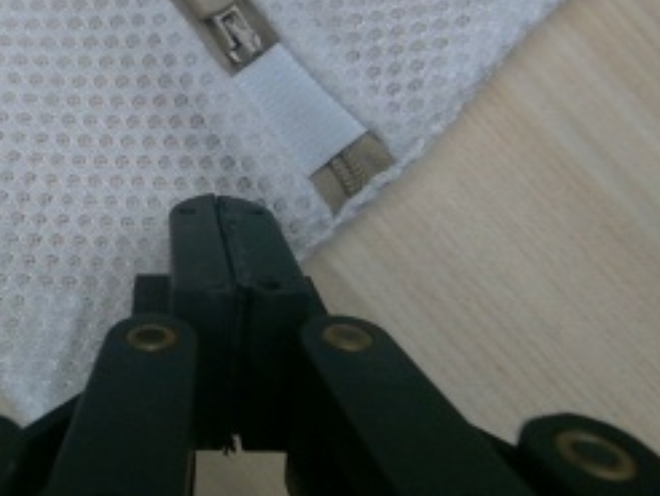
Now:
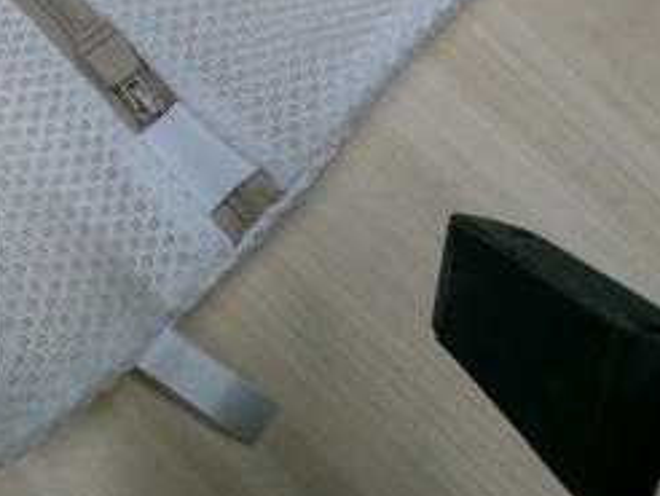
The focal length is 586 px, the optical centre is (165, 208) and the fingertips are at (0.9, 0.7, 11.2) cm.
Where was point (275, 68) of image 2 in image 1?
[396, 14]
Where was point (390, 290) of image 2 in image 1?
[499, 281]
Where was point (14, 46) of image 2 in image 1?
out of view
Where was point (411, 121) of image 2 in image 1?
[537, 93]
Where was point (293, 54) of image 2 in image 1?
[419, 0]
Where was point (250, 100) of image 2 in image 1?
[366, 49]
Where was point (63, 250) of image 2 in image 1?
[133, 204]
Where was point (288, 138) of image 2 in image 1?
[407, 97]
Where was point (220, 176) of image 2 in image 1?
[324, 135]
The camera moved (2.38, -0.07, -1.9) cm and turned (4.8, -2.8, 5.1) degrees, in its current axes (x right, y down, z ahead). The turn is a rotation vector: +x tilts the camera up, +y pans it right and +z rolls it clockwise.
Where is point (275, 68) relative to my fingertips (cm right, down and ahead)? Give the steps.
Match in image 1: (396, 14)
Lens distortion: small
With the camera's turn undone = (396, 14) rotated by (-4.8, 2.8, -5.1) degrees = (407, 43)
Parallax in x = 407 − 275 = 132 px
Pixels from centre = 407 − 165 = 242 px
Depth = (focal length × move right − pixels from centre × move ahead) / parallax = (586 × 2.38 − 242 × (-1.9)) / 132 = (1394.68 − (-459.8)) / 132 = 1854.48 / 132 = 14.0 cm
Right of the camera = (x − centre x) × depth / focal length = (275 − 165) × 14.0 / 586 = 2.6 cm
Down from the camera = (y − centre y) × depth / focal length = (68 − 208) × 14.0 / 586 = -3.3 cm
Offset = (right, down, depth) − fingertips = (2.6, -3.3, 14.0) − (0.9, 0.7, 11.2) = (1.7, -4.0, 2.8) cm
Between the fingers? no
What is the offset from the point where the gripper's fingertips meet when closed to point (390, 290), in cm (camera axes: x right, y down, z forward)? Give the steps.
Match in image 1: (499, 281)
Lens distortion: small
With the camera's turn undone = (499, 281) rotated by (-4.8, 2.8, -5.1) degrees = (550, 302)
Parallax in x = 550 − 390 = 160 px
Pixels from centre = 550 − 165 = 385 px
Depth = (focal length × move right − pixels from centre × move ahead) / parallax = (586 × 2.38 − 385 × (-1.9)) / 160 = (1394.68 − (-731.5)) / 160 = 2126.18 / 160 = 13.3 cm
Right of the camera = (x − centre x) × depth / focal length = (390 − 165) × 13.3 / 586 = 5.1 cm
Down from the camera = (y − centre y) × depth / focal length = (290 − 208) × 13.3 / 586 = 1.9 cm
Offset = (right, down, depth) − fingertips = (5.1, 1.9, 13.3) − (0.9, 0.7, 11.2) = (4.2, 1.2, 2.1) cm
Between the fingers? maybe
